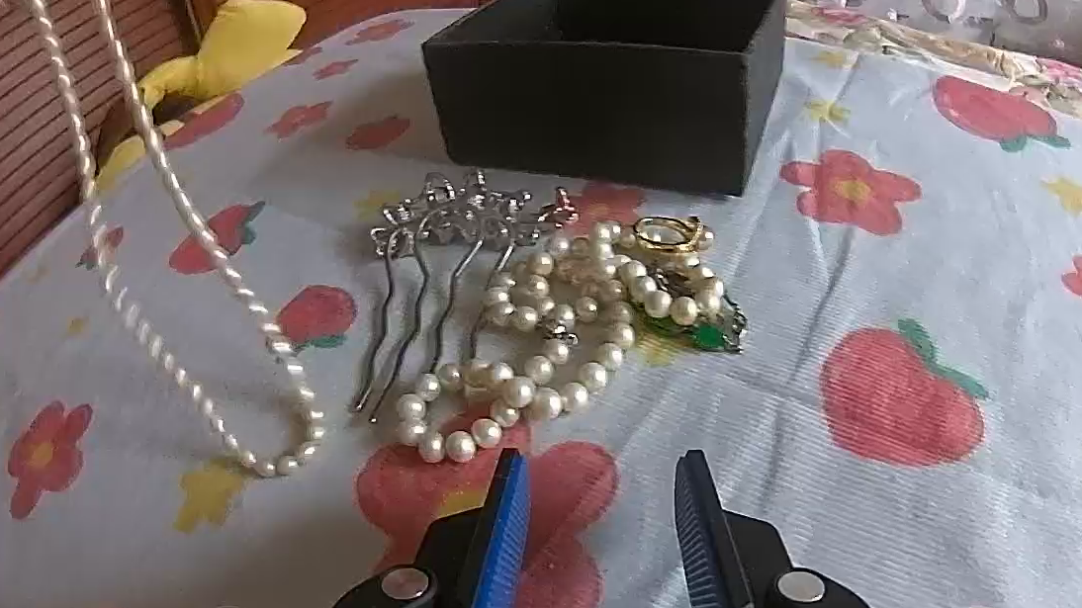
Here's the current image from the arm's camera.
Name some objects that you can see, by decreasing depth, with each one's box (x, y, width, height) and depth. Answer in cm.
silver hair comb: [351, 169, 226, 253], 20.5 cm
gold ring: [633, 216, 71, 38], 19.8 cm

